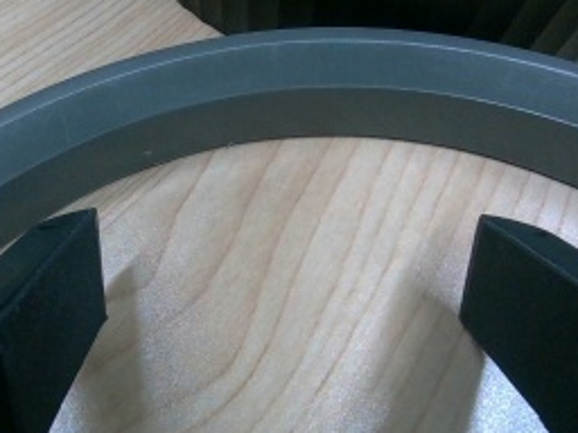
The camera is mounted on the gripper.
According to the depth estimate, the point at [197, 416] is 91 mm from the camera.
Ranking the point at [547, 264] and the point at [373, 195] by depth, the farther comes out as the point at [373, 195].
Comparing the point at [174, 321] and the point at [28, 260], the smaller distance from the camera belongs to the point at [28, 260].
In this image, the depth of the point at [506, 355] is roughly 83 mm.
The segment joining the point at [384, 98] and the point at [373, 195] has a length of 22 mm.
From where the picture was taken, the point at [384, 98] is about 113 mm away.
